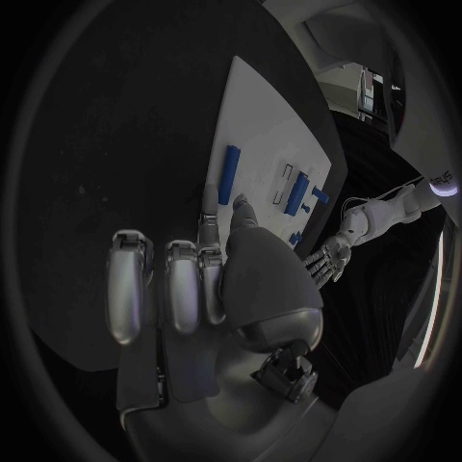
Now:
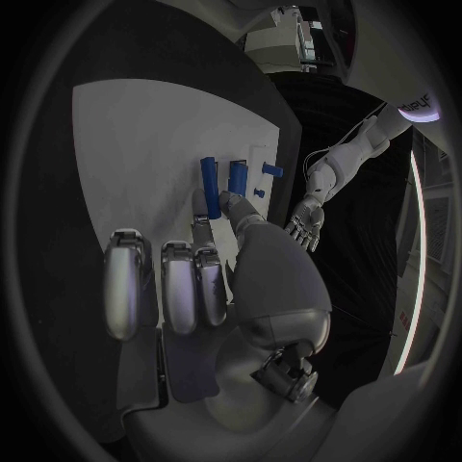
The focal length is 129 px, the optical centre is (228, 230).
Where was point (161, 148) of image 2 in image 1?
[266, 135]
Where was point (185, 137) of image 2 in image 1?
[279, 137]
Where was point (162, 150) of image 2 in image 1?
[266, 137]
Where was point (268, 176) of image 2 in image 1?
[314, 198]
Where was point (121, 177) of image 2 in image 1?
[240, 137]
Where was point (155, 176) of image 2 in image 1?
[257, 151]
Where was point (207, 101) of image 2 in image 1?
[295, 120]
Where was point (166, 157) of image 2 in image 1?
[266, 143]
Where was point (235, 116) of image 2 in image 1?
[307, 140]
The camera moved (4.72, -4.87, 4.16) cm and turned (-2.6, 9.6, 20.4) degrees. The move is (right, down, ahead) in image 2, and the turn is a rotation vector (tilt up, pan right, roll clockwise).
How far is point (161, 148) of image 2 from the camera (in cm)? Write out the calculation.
Match in image 1: (266, 135)
Lens distortion: too large to triangulate
Depth ≈ 9.8 cm
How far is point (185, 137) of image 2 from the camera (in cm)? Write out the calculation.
Match in image 1: (279, 137)
Lens distortion: too large to triangulate
Depth ≈ 11.4 cm
